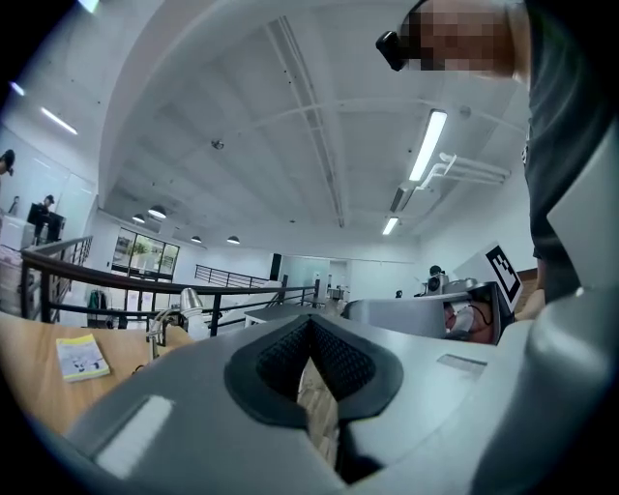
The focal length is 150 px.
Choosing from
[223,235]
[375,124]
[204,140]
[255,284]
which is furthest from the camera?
[223,235]

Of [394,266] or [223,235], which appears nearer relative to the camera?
[394,266]

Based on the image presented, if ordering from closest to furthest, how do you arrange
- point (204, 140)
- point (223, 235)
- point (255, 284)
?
point (204, 140)
point (255, 284)
point (223, 235)

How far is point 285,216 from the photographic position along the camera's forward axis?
5.452m

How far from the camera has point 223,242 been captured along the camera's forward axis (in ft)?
20.952

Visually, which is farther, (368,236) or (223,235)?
(223,235)

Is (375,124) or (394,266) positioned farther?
(394,266)

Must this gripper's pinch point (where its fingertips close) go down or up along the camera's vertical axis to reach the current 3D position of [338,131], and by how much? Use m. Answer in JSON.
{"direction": "up", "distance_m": 1.841}

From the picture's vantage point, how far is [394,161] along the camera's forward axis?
228.3 centimetres

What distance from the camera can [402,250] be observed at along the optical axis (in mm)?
4743

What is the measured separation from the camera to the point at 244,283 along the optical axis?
5662 mm

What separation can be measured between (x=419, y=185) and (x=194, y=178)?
5.336 m

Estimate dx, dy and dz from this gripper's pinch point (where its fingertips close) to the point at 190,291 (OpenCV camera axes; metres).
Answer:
(-0.304, 0.063, 0.184)

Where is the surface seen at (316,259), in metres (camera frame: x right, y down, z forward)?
(0.276, 0.565, 5.541)

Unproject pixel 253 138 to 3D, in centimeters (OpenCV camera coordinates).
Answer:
(-103.6, -198.2, 227.1)

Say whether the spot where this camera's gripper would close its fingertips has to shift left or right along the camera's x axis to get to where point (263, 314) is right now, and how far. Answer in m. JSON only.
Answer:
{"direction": "left", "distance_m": 0.562}

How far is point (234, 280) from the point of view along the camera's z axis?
5.756 metres

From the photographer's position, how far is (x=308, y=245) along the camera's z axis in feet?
18.215

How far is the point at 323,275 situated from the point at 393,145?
14.740 ft

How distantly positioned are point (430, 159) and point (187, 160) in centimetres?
485.4

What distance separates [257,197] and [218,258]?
146.31 inches

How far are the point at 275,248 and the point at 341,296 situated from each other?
3.177 metres

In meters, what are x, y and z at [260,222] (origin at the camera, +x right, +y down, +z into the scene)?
(-2.150, -0.971, 6.200)

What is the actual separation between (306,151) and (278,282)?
14.355 feet

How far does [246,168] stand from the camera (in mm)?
3096

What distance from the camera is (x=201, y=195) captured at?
13.753 ft

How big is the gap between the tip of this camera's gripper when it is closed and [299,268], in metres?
5.574
